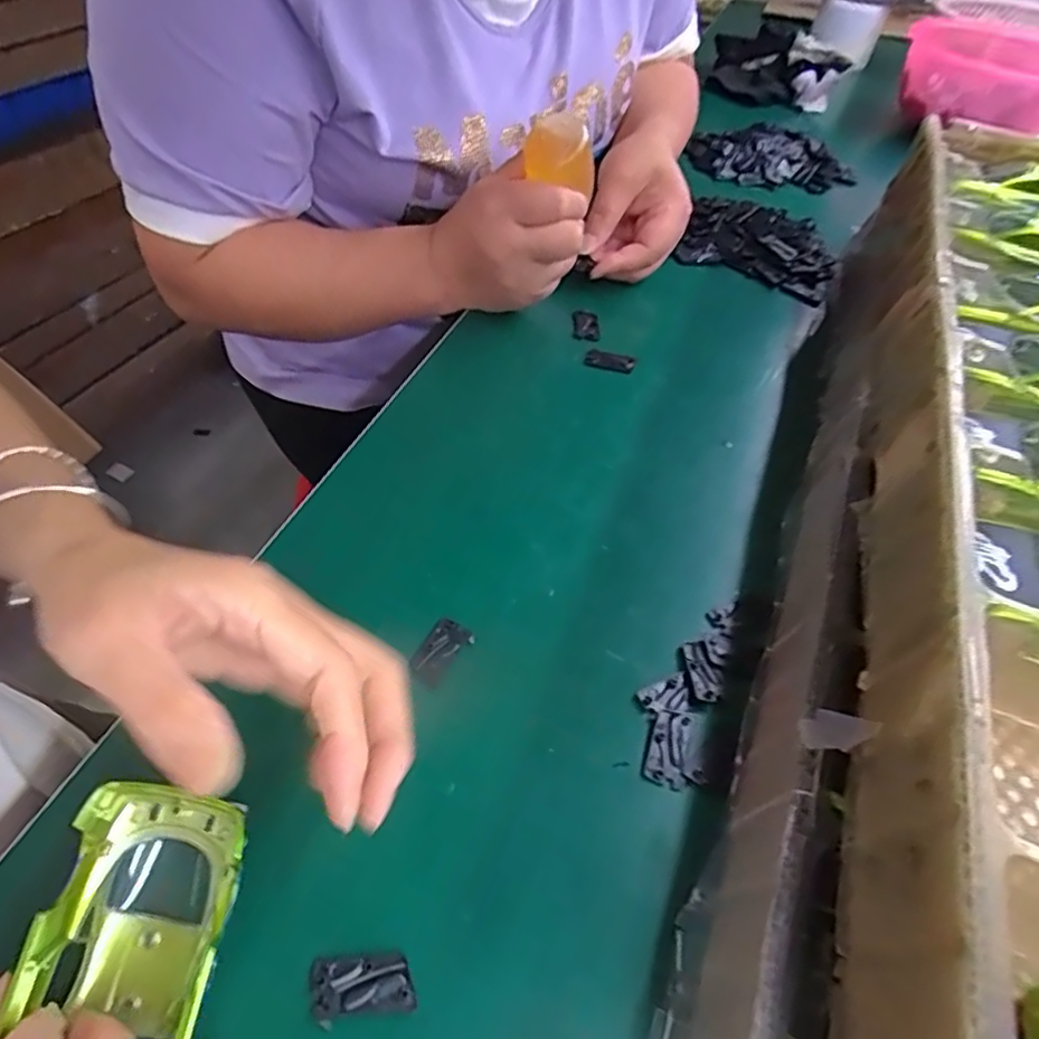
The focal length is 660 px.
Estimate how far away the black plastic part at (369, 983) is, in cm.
22.2
